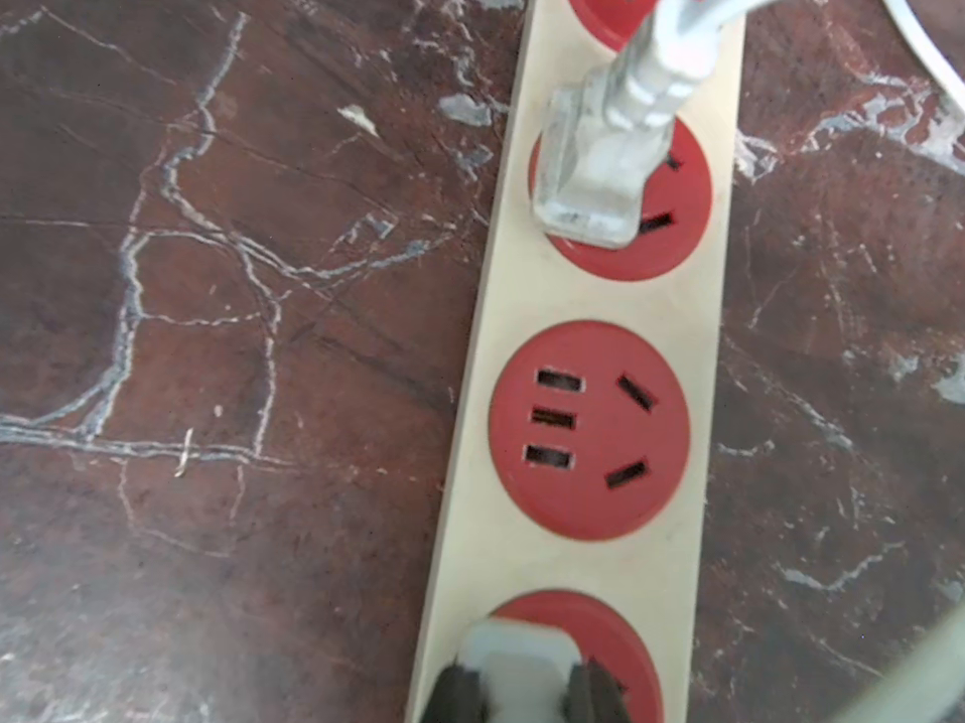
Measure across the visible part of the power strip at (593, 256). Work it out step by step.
Real size ≈ 4.7 cm
Edge pixels: (487, 245), (723, 271)
Size in the image = √((723 - 487)² + (271 - 245)²) = 237 px
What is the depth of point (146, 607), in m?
0.137
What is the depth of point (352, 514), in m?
0.149
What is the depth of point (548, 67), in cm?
14.1
